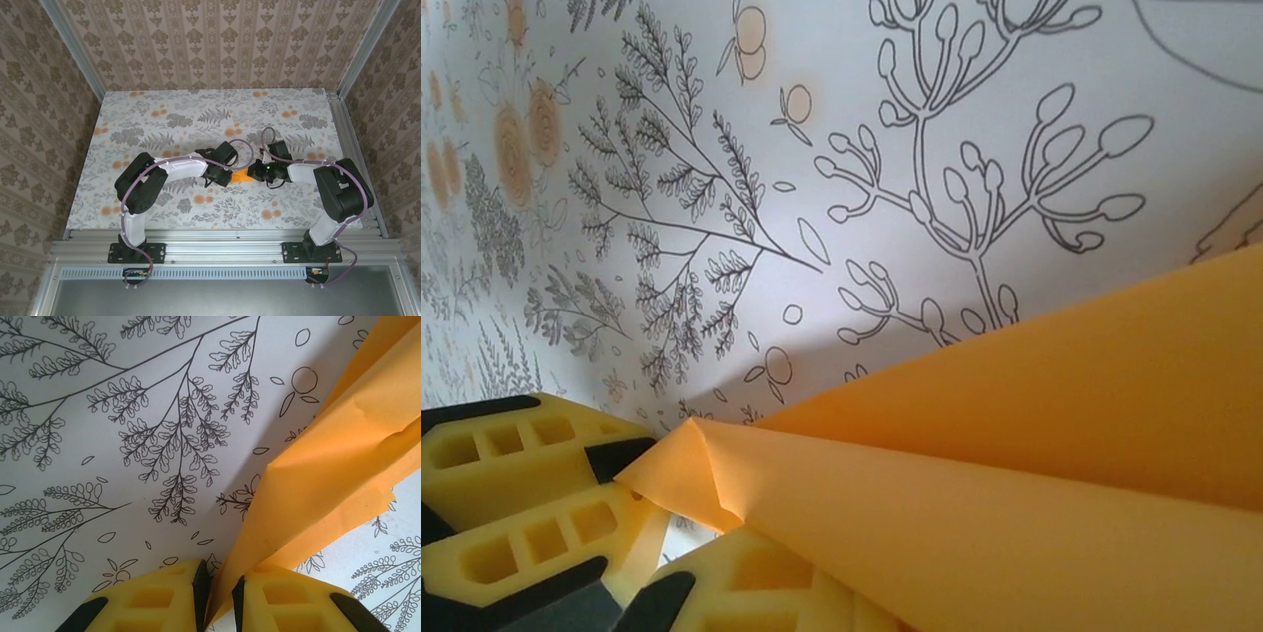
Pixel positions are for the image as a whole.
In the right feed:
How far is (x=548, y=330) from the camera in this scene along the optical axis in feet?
0.72

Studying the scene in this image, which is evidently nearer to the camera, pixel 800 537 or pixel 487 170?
pixel 800 537

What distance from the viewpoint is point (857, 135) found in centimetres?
8.9

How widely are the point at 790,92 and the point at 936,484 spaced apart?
0.07 metres

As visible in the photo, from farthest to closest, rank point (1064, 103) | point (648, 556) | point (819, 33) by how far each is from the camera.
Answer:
point (648, 556) > point (819, 33) > point (1064, 103)

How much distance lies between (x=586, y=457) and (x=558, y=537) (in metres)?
0.08

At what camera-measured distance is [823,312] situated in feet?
0.34

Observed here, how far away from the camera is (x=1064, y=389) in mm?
62

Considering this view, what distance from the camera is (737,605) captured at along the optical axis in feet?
0.21

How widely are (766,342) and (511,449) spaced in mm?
90

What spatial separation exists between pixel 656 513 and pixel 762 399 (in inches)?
2.19

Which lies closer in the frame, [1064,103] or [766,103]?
[1064,103]

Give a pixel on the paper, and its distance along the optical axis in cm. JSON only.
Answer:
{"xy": [973, 488], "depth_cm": 6.1}

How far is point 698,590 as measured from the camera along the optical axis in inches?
2.59

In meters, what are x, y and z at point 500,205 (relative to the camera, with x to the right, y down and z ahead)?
(-0.159, -0.050, 0.234)

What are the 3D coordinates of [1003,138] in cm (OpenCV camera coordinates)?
(2.2, -2.5, 7.2)

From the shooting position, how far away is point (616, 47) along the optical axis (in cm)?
13.8

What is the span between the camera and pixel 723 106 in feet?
0.37
